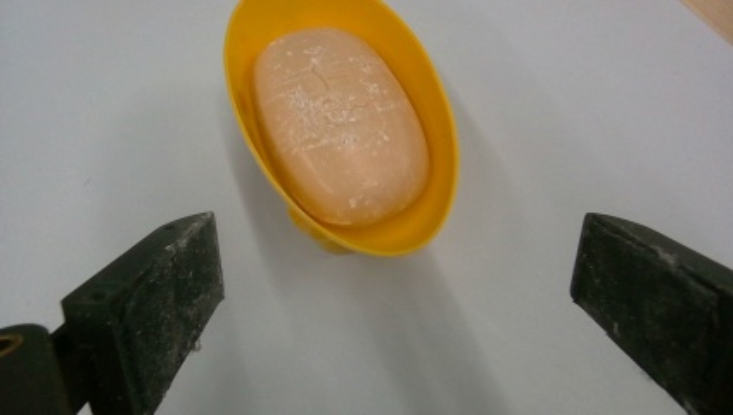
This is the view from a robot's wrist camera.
Camera-to-yellow oval plastic dish near (433,113) range? (Unit: m) Answer: It's 0.135 m away.
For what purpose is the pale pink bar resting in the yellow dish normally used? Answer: Washing hands or the body
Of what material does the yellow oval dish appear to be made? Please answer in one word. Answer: Plastic
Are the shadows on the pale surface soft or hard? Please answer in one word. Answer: Soft
In this picture, how far from the camera is the spot at (619,101)? (Unit: m) Answer: 0.199 m from the camera.
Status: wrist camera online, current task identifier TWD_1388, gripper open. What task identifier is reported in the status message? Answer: TWD_1388
